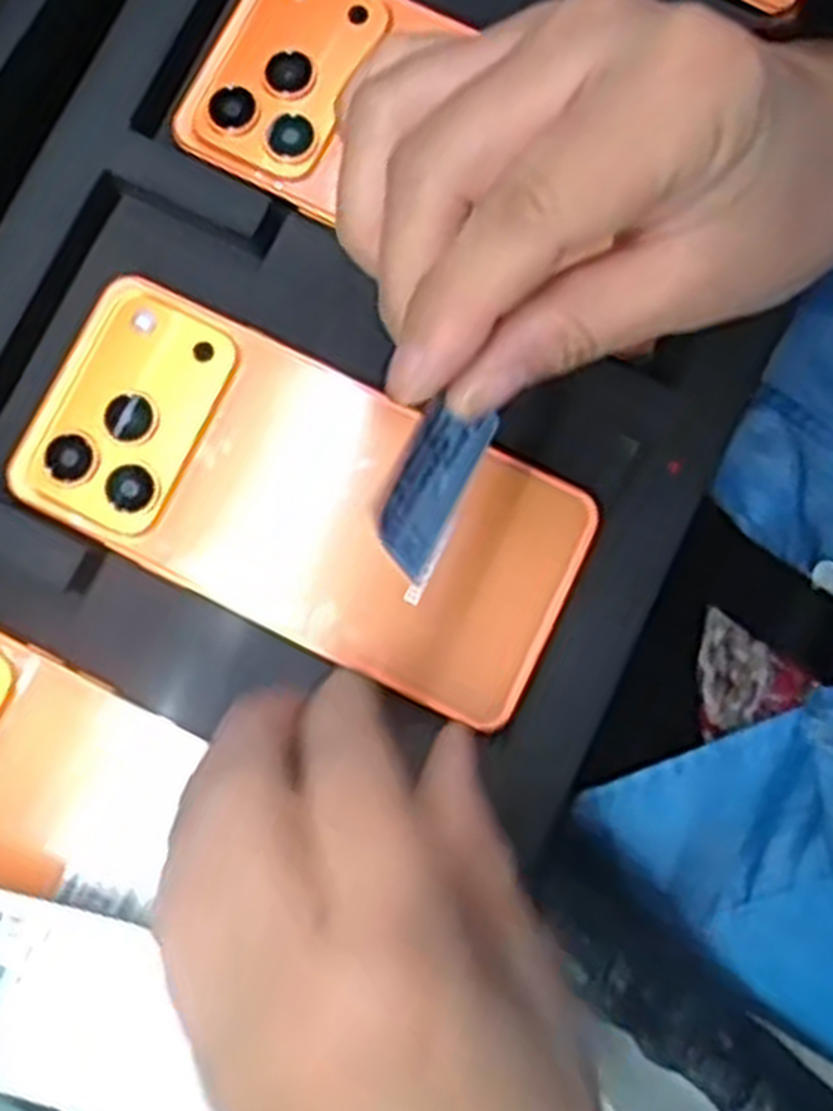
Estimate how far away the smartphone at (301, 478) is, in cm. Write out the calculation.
Edges: (51, 380), (554, 625)
Real size across the line of sight ≈ 16.4 cm
Size in the image = sqrt((554 - 51)^2 + (625 - 380)^2) = 559 px
Focal length ≈ 1150 px
Depth = focal length * real size / size in the image = 1150 * 16.4 / 559 = 33.7 cm
